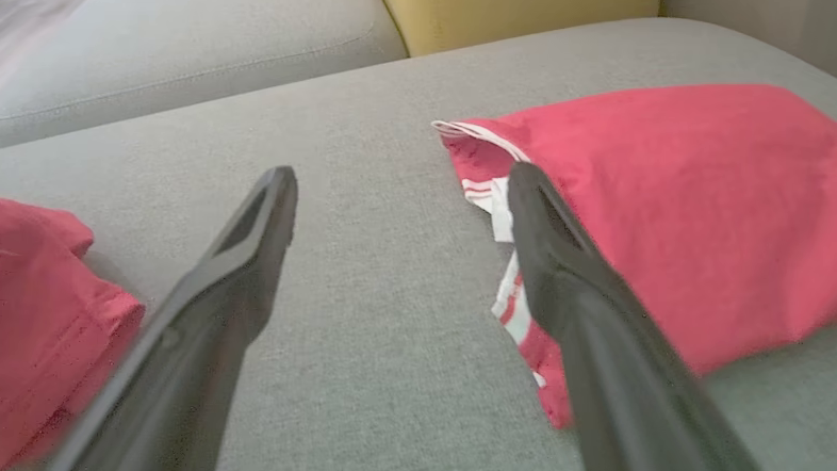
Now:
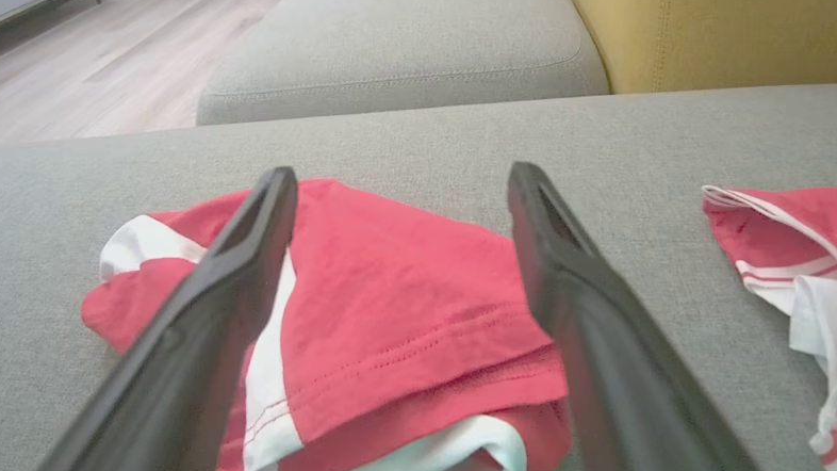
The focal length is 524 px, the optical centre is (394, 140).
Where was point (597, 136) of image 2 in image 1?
[369, 98]
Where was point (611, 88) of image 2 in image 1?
[409, 58]
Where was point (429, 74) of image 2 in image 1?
[231, 65]
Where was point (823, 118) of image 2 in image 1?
[554, 55]
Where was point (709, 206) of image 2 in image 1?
[445, 139]
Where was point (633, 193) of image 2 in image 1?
[392, 141]
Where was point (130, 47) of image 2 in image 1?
out of view
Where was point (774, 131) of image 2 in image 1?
[514, 71]
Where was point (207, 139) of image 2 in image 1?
out of view
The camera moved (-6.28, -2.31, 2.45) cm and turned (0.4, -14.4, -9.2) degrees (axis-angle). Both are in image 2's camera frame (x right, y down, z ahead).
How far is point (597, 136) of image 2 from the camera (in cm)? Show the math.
Same point in image 1: (369, 98)
Lens distortion: small
With the camera's turn undone = (369, 98) rotated by (-0.4, 14.4, 9.2) degrees = (509, 108)
Parallax in x = 509 - 597 = -88 px
Pixels from centre = 509 - 394 = 115 px
Depth = (focal length × move right - pixels from centre × move ahead) / parallax = (524 × (-6.28) - 115 × 2.45) / (-88) = (-3290.72 - 281.75) / (-88) = -3572.47 / (-88) = 40.6 cm
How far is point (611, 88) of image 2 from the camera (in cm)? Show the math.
Same point in image 1: (409, 58)
Lens distortion: small
With the camera's turn undone = (409, 58) rotated by (-0.4, 14.4, 9.2) degrees = (557, 73)
Parallax in x = 557 - 611 = -54 px
Pixels from centre = 557 - 394 = 163 px
Depth = (focal length × move right - pixels from centre × move ahead) / parallax = (524 × (-6.28) - 163 × 2.45) / (-54) = (-3290.72 - 399.35) / (-54) = -3690.07 / (-54) = 68.3 cm
